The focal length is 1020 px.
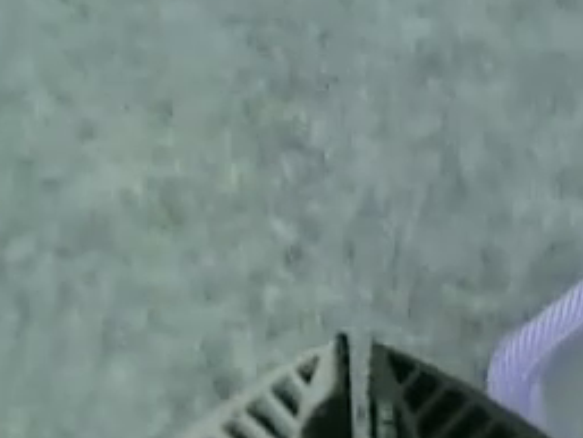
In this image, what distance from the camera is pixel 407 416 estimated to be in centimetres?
11.7

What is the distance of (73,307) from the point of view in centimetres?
26.8

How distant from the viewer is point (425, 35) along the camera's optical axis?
1.040 feet

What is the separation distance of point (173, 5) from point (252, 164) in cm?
7.1

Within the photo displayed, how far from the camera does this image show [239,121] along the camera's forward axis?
11.86 inches

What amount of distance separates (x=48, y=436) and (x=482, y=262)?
0.113m

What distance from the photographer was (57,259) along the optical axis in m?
0.278

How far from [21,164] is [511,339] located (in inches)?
5.68

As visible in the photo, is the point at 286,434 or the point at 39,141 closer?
the point at 286,434

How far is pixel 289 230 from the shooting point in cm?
27.6

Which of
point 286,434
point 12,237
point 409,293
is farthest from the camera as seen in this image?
point 12,237

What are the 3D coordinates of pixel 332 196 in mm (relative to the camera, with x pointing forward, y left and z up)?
(282, -11, 6)

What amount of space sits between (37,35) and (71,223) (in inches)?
2.94

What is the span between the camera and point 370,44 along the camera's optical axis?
1.037ft

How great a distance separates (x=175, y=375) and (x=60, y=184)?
0.070 metres

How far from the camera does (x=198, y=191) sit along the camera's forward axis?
0.287 metres

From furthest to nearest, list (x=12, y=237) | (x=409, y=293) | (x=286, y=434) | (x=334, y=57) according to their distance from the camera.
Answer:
(x=334, y=57), (x=12, y=237), (x=409, y=293), (x=286, y=434)

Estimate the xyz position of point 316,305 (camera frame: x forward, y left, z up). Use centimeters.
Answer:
(26.2, -0.6, -2.2)

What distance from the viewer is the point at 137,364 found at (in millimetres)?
257

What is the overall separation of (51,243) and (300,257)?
0.215 feet

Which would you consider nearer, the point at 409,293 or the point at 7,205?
the point at 409,293

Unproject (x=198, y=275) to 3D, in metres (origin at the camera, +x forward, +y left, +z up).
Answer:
(0.271, 0.024, -0.015)

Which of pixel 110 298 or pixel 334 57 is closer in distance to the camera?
pixel 110 298
